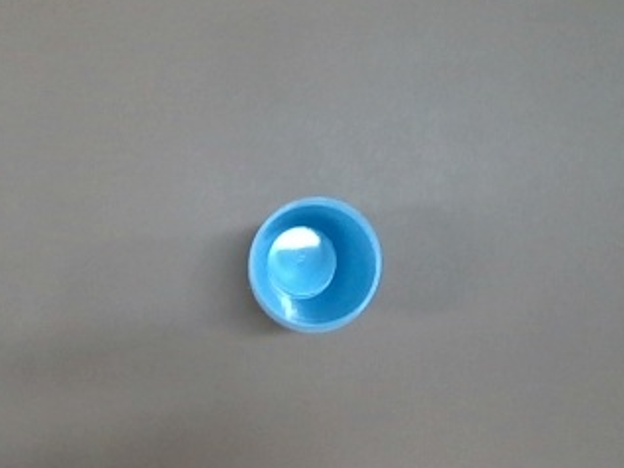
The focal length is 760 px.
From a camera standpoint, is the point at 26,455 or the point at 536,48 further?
the point at 536,48

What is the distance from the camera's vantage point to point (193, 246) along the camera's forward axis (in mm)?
589

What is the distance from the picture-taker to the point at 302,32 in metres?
0.599

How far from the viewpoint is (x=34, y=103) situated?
578 millimetres

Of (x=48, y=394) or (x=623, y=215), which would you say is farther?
(x=623, y=215)

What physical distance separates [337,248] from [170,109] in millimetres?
166

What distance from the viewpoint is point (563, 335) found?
0.617m

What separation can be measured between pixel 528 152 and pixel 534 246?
0.073 meters

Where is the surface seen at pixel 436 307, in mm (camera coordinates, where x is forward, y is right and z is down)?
(607, 96, 59)

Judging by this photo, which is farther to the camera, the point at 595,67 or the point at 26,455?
the point at 595,67

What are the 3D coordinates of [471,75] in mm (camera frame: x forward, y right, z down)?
(612, 119, -118)

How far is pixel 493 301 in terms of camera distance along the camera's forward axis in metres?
0.611

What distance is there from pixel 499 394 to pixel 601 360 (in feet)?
0.278

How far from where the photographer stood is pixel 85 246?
58.0cm

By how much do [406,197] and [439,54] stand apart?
0.111 m

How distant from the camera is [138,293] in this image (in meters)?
0.584

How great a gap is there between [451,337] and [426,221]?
0.093m

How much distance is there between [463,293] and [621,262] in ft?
0.410

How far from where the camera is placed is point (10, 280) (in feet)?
1.883

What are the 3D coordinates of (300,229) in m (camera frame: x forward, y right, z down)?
(0.590, -0.010, -0.003)

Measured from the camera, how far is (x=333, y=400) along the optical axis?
598 mm
